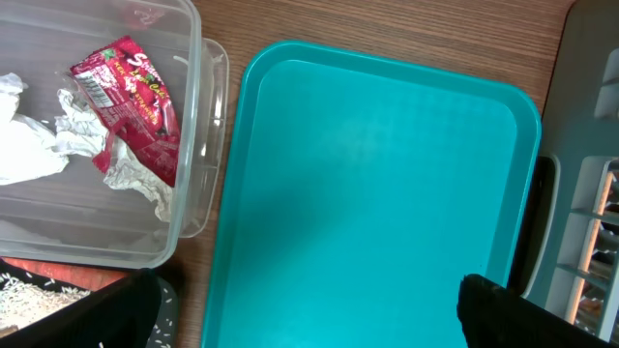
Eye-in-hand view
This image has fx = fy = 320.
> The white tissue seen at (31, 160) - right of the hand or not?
No.
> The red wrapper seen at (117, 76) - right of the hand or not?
No.
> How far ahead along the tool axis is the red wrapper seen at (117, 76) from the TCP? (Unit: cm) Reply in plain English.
The fingertips would draw even with the red wrapper seen at (117, 76) after a forward move of 21.0 cm.
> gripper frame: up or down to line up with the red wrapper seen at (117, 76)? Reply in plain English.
In the gripper frame, the vertical direction toward the red wrapper seen at (117, 76) is up.
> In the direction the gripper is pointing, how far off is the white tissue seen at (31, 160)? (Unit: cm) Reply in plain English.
The axial distance from the jaws to the white tissue seen at (31, 160) is 18.4 cm.
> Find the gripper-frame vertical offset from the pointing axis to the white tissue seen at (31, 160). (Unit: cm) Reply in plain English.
The up/down offset of the white tissue seen at (31, 160) from the tool axis, in gripper coordinates, is 3.9 cm down.
